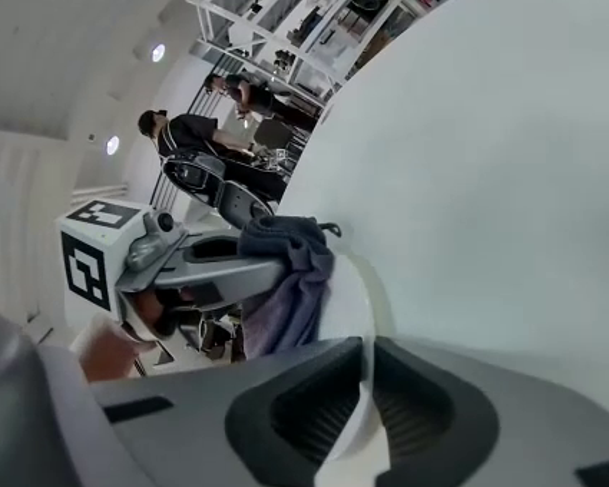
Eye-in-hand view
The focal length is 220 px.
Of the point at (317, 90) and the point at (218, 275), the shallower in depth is the point at (218, 275).
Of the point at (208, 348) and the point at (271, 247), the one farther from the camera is the point at (208, 348).
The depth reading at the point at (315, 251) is 17.1 cm.
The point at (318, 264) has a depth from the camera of 16.7 cm.
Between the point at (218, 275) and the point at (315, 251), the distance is 7.5 cm.
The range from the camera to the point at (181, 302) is 17.5 cm.
